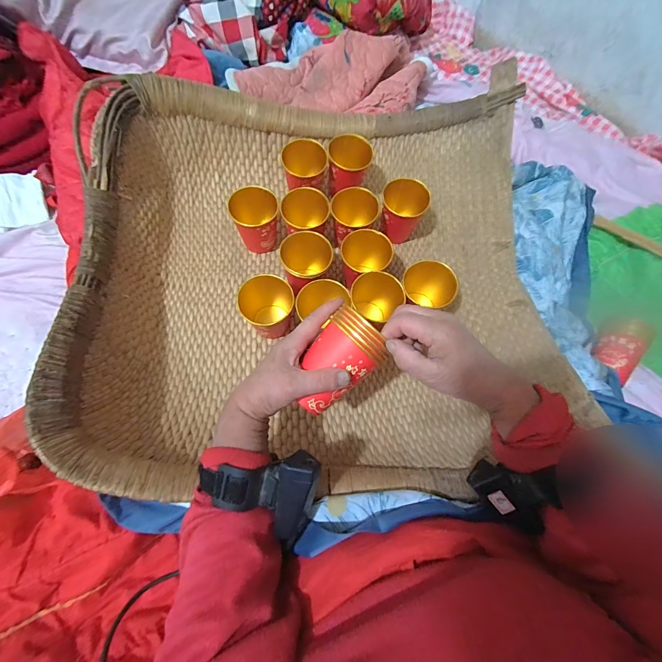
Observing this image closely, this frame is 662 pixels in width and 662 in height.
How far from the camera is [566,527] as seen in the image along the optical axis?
0.282 metres

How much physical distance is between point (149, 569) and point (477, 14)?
5.387 feet

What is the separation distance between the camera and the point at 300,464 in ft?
0.923

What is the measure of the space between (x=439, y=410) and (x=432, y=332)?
0.687ft

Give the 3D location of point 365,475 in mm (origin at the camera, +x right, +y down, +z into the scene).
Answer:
(38, 165, 367)

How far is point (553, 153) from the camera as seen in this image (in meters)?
0.828

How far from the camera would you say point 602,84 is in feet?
2.932

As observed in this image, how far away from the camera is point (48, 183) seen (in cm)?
68.1

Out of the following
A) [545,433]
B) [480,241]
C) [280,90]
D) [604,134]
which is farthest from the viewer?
[604,134]

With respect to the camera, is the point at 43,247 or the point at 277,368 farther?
the point at 43,247

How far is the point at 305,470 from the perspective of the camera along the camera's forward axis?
0.910 ft

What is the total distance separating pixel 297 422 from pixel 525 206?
67.5cm

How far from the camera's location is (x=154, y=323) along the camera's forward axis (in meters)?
0.463

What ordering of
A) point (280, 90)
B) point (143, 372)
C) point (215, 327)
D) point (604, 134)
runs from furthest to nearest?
point (604, 134), point (280, 90), point (215, 327), point (143, 372)

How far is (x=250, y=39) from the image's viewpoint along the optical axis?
75.7 cm

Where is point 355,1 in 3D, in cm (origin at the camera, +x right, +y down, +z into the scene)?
(5.8, -79.7, 78.8)

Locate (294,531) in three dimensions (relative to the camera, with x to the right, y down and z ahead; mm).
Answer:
(-32, 178, 285)

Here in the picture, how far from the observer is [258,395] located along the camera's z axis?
0.296 meters

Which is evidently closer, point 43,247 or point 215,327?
point 215,327

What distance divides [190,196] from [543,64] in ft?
3.553

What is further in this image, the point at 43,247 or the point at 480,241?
the point at 43,247

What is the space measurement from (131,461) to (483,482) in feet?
1.113

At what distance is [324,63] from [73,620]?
104.9 cm
